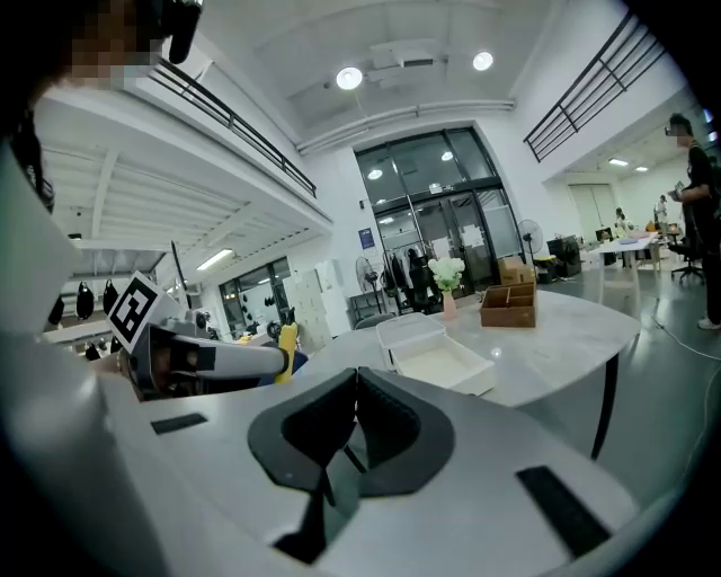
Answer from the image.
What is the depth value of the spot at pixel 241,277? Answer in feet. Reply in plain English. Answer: 15.2 feet or so.
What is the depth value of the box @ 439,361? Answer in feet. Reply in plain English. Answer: 1.4 feet or so.
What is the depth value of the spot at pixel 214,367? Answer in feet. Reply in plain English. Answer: 0.3 feet or so.
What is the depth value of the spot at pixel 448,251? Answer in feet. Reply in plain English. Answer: 12.1 feet or so.
